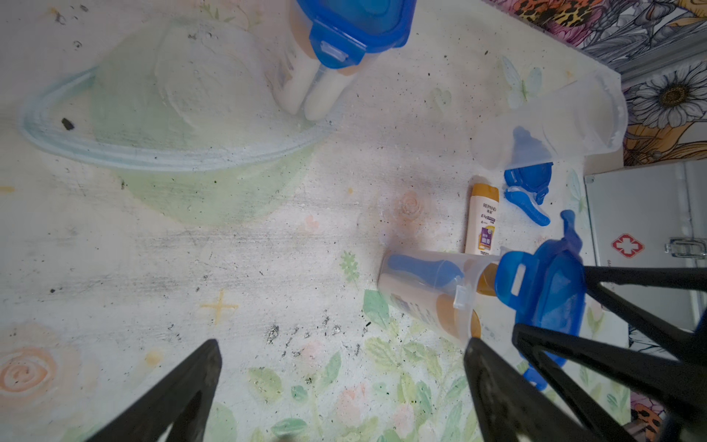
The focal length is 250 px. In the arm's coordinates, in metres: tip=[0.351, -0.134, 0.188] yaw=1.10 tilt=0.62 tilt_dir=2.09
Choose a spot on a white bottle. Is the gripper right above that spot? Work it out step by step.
White bottle: pixel (482, 243)
Spot straight below the gripper: (284, 271)
Offset right in the picture ≈ 0.261 m
Offset up in the picture ≈ 0.022 m
Picture right, in the arm's axes = (cos(yaw), sin(yaw)) = (cos(1.10), sin(1.10)) = (0.454, 0.891)
Picture up, in the arm's axes = (-sin(yaw), cos(yaw)) = (-0.891, 0.454)
Move = offset right · picture right + offset up · picture up = 0.261 · (0.454, 0.891) + 0.022 · (-0.891, 0.454) = (0.099, 0.243) m
New position = tip + move = (0.351, -0.134) + (0.099, 0.243) = (0.450, 0.109) m
Length of the move = √(0.099² + 0.243²) = 0.262 m
Lined up (within 0.02 m)? 0.262 ≥ 0.02, so no
